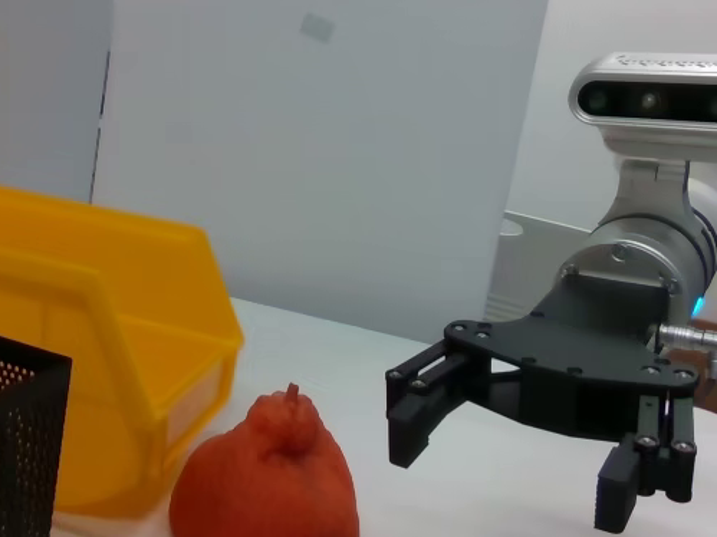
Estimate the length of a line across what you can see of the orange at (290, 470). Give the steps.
Physical size ≈ 7.3 cm
Opposite edges: (184, 470), (349, 470)
Apparent size = 349 - 184 = 165 px
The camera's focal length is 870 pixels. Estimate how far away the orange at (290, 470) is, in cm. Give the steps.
Distance from the camera = focal length · physical size / apparent size = 870 · 7.3 / 165 = 38.5 cm
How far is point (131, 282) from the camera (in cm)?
51.4
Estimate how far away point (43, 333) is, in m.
0.391
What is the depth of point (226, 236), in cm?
87.3
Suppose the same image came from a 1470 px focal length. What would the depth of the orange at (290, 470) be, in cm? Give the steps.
Distance from the camera = focal length · physical size / apparent size = 1470 · 7.3 / 165 = 65.0 cm
